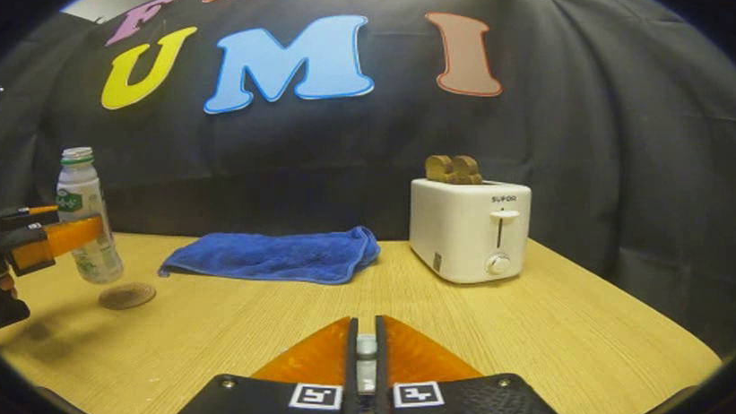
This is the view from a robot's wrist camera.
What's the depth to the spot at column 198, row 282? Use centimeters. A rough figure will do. roughly 35 cm
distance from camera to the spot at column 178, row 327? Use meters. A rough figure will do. roughly 0.22 m
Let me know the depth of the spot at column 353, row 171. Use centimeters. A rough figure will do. roughly 56 cm
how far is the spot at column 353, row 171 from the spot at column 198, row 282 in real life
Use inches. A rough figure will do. roughly 15 in
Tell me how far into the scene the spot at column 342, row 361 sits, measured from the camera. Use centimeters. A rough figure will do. roughly 9 cm
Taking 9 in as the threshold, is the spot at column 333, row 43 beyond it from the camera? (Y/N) Y
